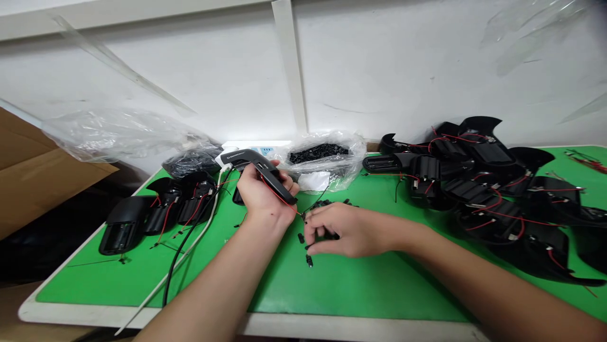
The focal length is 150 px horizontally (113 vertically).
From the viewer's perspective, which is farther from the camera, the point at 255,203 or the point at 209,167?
the point at 209,167

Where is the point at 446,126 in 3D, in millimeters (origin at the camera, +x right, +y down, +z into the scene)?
(321, -137, 345)

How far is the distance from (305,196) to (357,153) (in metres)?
0.163

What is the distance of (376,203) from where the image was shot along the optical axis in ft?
0.953

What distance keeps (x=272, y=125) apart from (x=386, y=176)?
0.301 metres

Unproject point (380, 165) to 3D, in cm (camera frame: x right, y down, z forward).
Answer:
(16.3, -1.6, 33.0)

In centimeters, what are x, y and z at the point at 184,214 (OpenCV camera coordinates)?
(-23.3, 10.8, 28.4)

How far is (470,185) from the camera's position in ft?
0.898

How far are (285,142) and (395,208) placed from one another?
30.0 cm

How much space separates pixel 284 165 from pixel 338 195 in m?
0.136

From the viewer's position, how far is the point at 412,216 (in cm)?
26.7

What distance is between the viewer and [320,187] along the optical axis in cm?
31.9

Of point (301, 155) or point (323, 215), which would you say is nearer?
point (323, 215)

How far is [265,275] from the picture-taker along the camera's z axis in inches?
8.80

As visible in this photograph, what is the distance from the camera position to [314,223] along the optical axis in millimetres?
202

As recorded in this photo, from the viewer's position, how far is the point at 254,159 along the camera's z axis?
200 millimetres

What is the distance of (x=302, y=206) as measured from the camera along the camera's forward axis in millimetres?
296

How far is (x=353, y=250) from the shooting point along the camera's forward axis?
16.9 centimetres

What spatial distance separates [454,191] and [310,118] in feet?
1.116

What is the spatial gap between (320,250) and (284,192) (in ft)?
0.369
